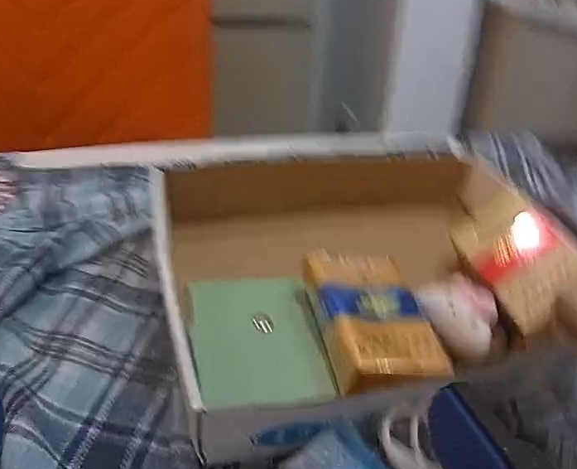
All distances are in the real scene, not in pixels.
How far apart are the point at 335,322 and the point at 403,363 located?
0.038 metres

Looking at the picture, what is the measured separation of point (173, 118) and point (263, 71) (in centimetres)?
65.7

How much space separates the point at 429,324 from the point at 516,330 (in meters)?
0.055

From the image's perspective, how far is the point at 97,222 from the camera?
0.319m

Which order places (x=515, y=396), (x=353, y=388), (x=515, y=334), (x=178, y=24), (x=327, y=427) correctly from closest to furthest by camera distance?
(x=327, y=427), (x=353, y=388), (x=515, y=396), (x=515, y=334), (x=178, y=24)

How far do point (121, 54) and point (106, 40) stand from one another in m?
0.022

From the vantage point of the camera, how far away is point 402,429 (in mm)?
197

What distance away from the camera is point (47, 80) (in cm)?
46.5

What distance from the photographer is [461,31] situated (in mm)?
1228

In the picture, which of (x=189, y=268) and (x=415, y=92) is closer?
(x=189, y=268)

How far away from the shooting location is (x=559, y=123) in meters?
1.522

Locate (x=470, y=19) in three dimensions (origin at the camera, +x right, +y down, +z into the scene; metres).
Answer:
(0.503, -0.565, 1.217)

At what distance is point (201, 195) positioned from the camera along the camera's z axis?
32.7 centimetres

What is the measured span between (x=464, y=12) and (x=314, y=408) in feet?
4.230

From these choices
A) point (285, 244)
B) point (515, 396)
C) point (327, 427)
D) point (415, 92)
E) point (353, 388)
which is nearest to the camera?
point (327, 427)

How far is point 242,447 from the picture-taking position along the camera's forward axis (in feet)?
0.617

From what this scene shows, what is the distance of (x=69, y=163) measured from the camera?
395 mm

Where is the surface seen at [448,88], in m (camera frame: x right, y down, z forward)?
(0.448, -0.396, 1.315)

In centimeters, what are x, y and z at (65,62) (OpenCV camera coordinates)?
(-22.0, -17.5, 45.7)

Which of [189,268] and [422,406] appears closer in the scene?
[422,406]

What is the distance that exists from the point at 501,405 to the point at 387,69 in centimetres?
116.7

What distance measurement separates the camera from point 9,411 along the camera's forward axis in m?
0.181
